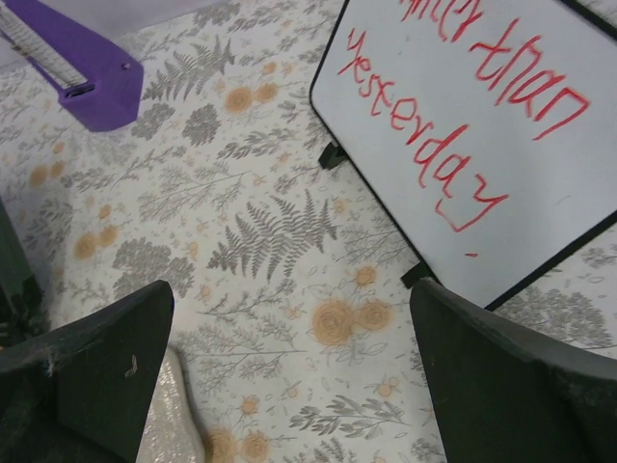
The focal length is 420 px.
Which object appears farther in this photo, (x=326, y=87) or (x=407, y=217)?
(x=326, y=87)

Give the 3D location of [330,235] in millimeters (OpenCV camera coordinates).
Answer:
(22, 5, 438)

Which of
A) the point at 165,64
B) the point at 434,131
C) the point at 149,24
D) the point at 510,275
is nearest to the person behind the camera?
the point at 510,275

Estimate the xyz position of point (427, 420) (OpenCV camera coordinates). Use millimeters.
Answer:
(101, 161, 356)

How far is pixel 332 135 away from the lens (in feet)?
1.472

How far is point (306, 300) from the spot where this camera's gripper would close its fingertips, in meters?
0.281

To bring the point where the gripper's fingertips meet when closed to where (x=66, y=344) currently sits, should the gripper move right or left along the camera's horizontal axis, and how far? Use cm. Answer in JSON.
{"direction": "left", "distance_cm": 4.4}

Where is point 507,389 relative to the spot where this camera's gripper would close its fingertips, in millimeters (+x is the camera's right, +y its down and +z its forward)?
(46, 11, -65)

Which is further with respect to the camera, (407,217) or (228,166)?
(228,166)

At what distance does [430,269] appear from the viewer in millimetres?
371

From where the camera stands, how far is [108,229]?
1.798 ft

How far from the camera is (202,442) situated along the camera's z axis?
16.38 inches

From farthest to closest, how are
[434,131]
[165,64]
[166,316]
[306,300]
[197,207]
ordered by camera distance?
[165,64] → [197,207] → [306,300] → [434,131] → [166,316]

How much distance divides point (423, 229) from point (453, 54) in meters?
0.140

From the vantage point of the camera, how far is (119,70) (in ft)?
1.902

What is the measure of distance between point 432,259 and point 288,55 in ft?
1.080

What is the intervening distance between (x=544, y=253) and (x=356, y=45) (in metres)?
0.247

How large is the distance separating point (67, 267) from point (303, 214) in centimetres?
34.5

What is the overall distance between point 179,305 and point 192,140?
217 mm

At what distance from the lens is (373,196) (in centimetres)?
43.5

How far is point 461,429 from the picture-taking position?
0.351ft

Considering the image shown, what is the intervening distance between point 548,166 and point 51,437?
0.295 metres

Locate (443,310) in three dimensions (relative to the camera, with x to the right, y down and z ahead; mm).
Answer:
(38, 22, 120)

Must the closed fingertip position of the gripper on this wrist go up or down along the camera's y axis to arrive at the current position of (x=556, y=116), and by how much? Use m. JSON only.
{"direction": "up", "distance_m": 0.092}

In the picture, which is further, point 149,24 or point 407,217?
point 149,24

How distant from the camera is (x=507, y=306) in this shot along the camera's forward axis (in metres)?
0.364

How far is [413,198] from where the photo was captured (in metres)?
0.371
